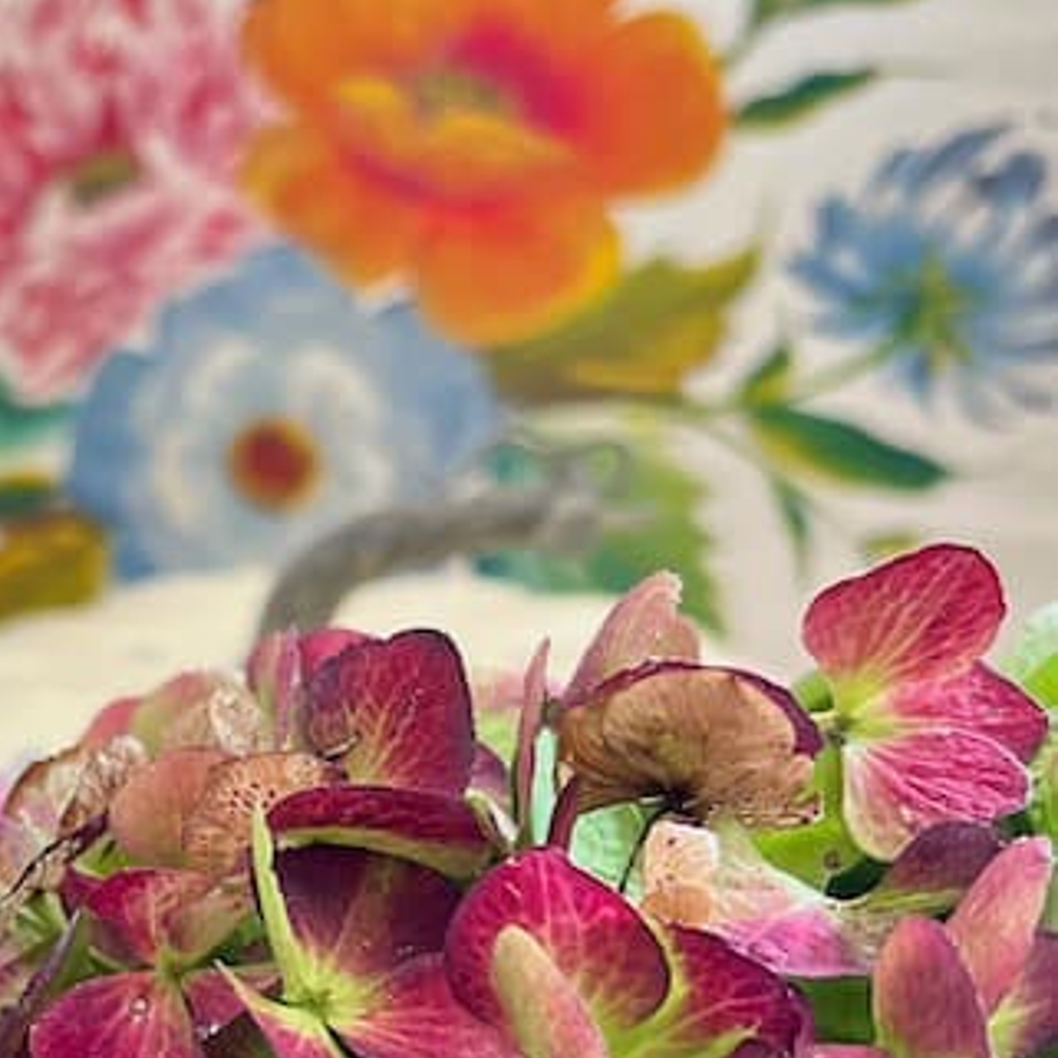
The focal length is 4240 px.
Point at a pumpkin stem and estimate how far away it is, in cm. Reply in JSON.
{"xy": [436, 542], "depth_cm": 73.9}
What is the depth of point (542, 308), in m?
0.856
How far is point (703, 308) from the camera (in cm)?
84.9
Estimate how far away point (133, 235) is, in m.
0.887
